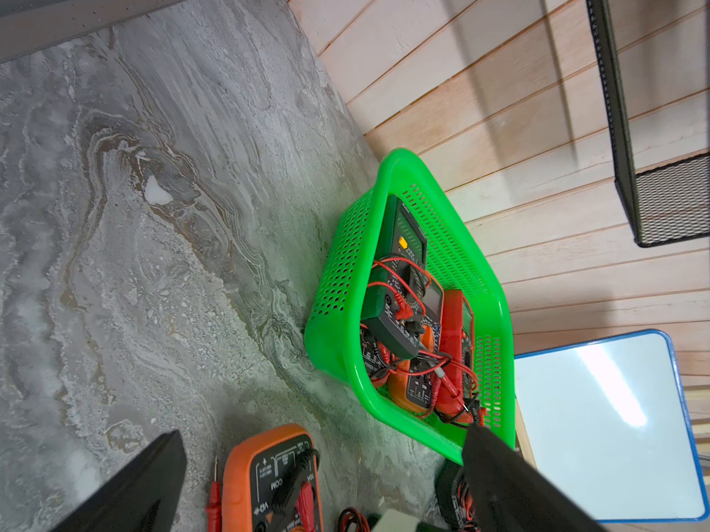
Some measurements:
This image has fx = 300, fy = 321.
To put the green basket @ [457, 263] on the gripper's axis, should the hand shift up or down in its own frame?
Down.
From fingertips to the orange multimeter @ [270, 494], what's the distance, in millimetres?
Around 146 millimetres.
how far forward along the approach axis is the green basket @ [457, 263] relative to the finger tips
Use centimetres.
Around 33.4 centimetres.
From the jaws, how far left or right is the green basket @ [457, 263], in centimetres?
Right: 19.6 centimetres.
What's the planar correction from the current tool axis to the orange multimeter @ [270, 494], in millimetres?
Left: 36 millimetres; down: 131 millimetres.
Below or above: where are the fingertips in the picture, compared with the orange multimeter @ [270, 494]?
Above.
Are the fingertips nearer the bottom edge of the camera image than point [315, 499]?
No.
